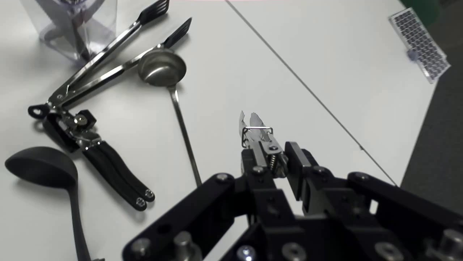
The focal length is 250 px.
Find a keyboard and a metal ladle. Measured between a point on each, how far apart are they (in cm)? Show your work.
Keyboard: pixel (419, 43), depth ≈ 96.0 cm
Metal ladle: pixel (162, 69), depth ≈ 46.9 cm
Gap in the image plane ≈ 89.4 cm
Depth gap = 96.0 - 46.9 = 49.1 cm
Straight-line distance = √(gap in the image plane² + depth gap²) = √(89.4² + 49.1²) = 102.0 cm
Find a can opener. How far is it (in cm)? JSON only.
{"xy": [112, 170], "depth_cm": 38.6}
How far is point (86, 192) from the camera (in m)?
0.394
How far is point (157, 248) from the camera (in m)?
0.080
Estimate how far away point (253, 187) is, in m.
0.110
